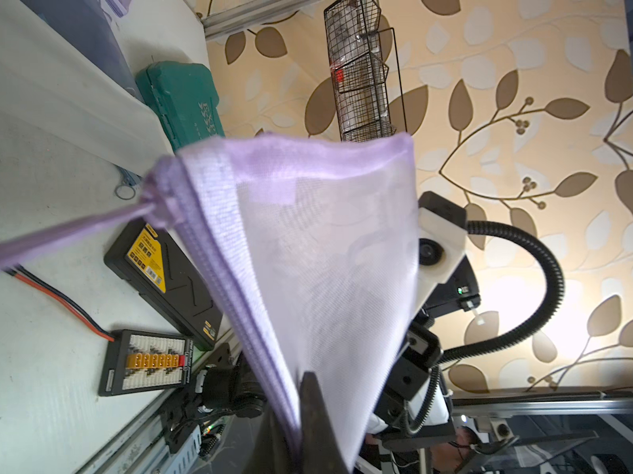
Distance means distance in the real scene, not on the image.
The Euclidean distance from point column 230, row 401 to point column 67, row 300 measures 277 millimeters.
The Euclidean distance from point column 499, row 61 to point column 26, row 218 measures 873 millimeters.
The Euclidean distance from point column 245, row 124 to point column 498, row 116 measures 620 millimeters.
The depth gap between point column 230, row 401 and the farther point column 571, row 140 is 210 millimeters.
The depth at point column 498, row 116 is 643 millimeters.
